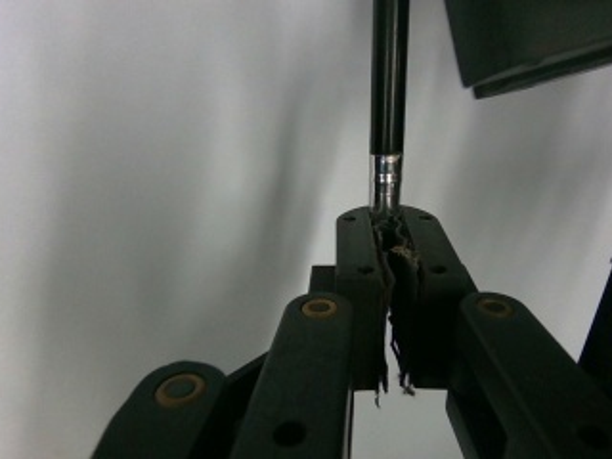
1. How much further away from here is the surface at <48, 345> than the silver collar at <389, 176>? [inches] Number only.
3.4
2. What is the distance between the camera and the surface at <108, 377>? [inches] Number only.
6.9
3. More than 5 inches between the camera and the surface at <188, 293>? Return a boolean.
True
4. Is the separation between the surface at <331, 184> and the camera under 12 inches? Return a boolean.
True
